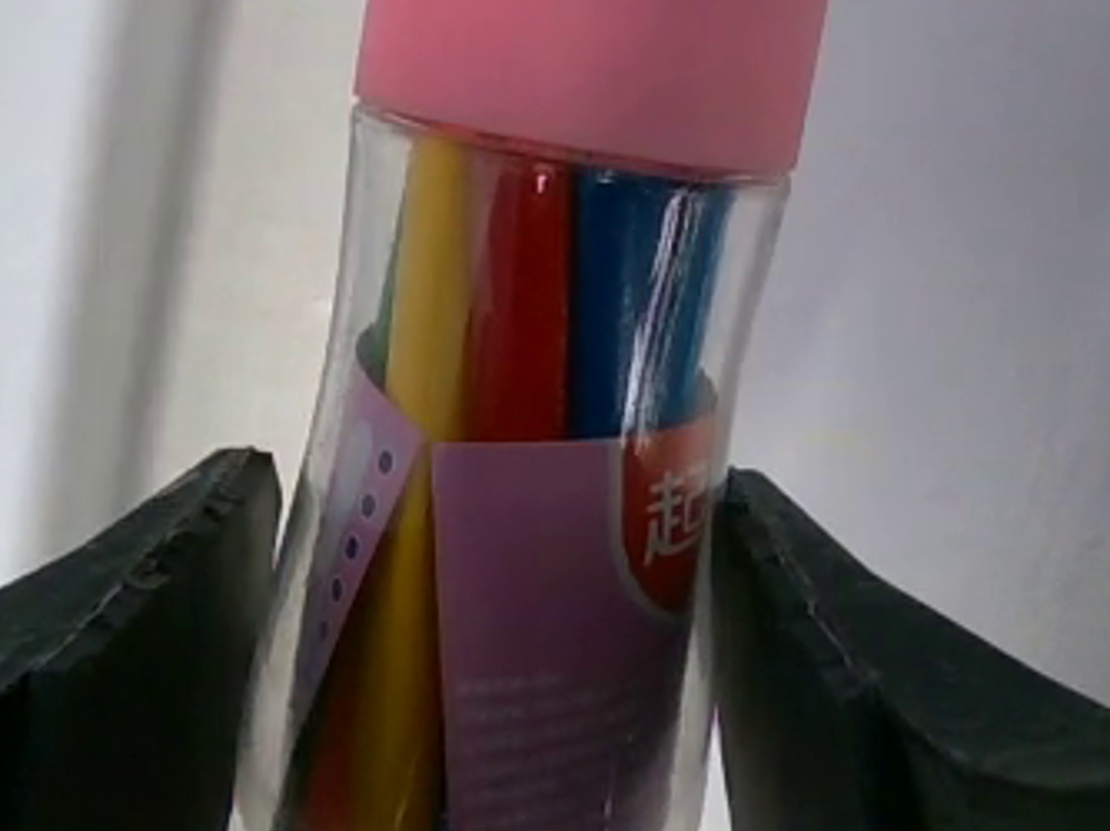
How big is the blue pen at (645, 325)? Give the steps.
Actual span ≈ 2.3 cm
Opposite edges: (640, 433), (652, 177)
Span in the image = √((652 - 640)² + (433 - 177)²) = 256 px
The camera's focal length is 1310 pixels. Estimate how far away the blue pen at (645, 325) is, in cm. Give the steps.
Distance from the camera = focal length · actual span / span in the image = 1310 · 2.3 / 256 = 11.8 cm
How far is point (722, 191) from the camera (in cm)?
11.5
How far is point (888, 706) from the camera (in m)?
0.079
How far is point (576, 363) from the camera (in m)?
0.113
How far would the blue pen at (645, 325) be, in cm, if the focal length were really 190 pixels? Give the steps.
Distance from the camera = focal length · actual span / span in the image = 190 · 2.3 / 256 = 1.7 cm
